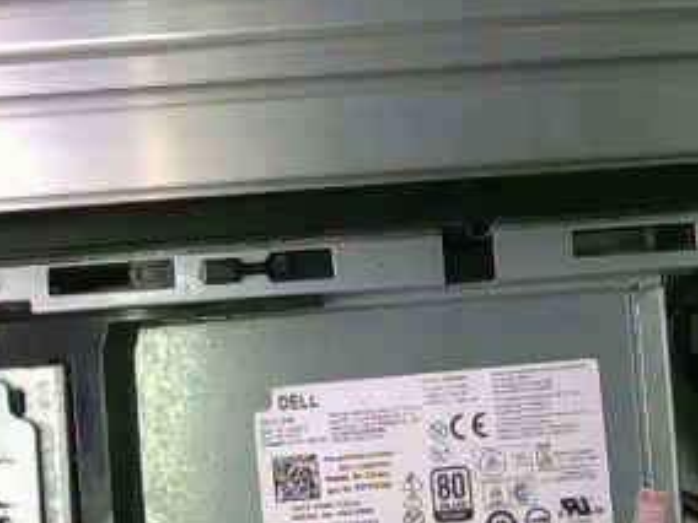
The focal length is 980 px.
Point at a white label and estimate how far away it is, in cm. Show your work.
Pixel: (453, 467)
Opposite edges: (259, 485), (606, 453)
Apparent size = sqrt((606 - 259)**2 + (485 - 453)**2) = 348 px
True size ~ 7.7 cm
Depth = focal length * true size / apparent size = 980 * 7.7 / 348 = 21.7 cm
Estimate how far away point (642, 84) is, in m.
0.376
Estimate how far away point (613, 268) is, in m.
0.209
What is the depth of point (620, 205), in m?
0.208
